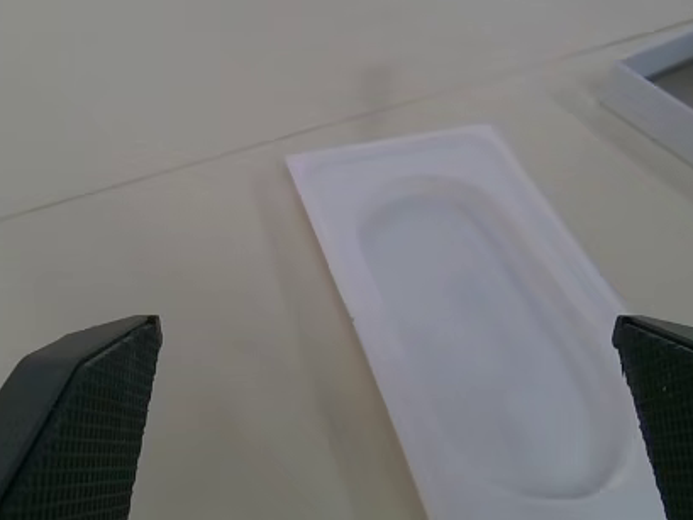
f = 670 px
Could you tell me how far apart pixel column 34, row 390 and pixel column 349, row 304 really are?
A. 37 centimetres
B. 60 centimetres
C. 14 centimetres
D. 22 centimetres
C.
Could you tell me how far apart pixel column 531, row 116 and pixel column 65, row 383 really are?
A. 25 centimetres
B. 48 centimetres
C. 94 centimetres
A.
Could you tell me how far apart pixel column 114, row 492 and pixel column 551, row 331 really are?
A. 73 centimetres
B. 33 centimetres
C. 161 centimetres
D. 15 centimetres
D.
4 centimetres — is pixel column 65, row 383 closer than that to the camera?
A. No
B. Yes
A.
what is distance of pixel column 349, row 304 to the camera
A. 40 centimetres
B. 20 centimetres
B.
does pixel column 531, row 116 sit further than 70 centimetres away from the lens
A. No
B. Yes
A.
